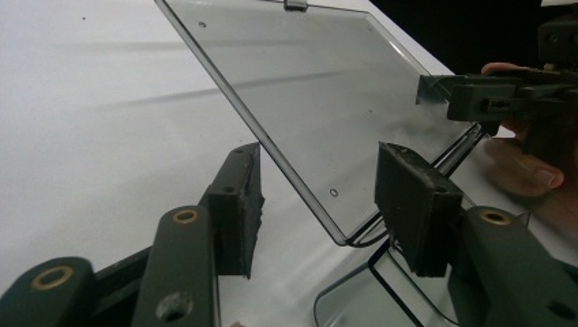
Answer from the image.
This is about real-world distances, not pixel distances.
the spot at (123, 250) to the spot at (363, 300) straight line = 8 cm.
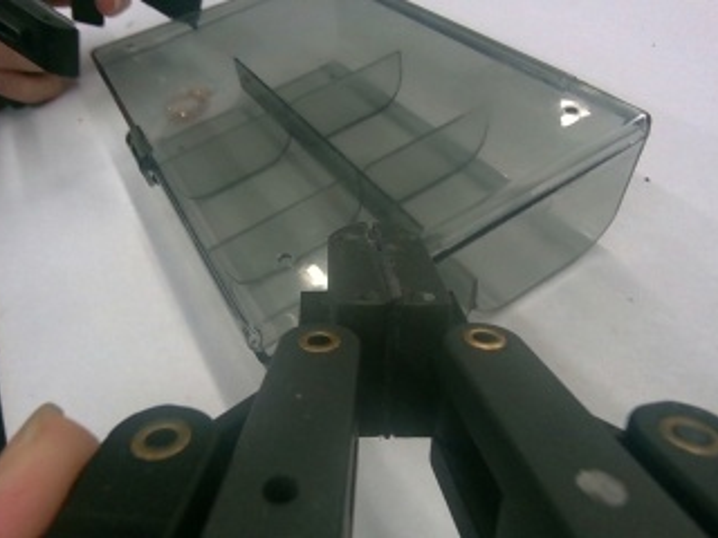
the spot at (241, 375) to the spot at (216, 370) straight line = 1 cm.
